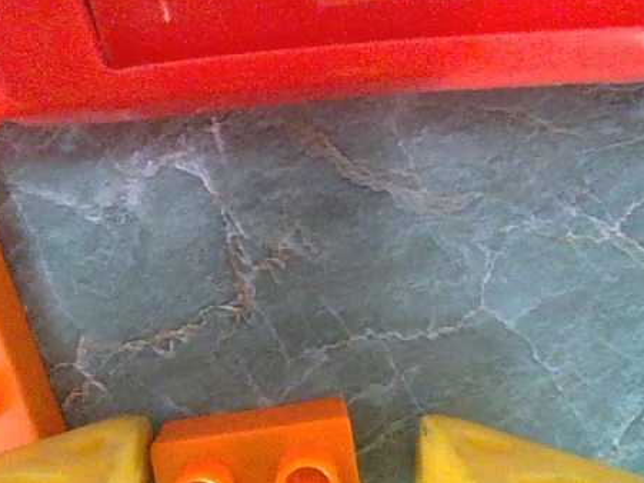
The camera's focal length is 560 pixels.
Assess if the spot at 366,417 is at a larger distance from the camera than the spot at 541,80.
Yes
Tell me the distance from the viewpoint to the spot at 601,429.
3.9 inches
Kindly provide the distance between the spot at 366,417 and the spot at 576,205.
2.0 inches
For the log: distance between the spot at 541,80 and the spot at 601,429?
2.5 inches
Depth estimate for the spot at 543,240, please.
3.7 inches
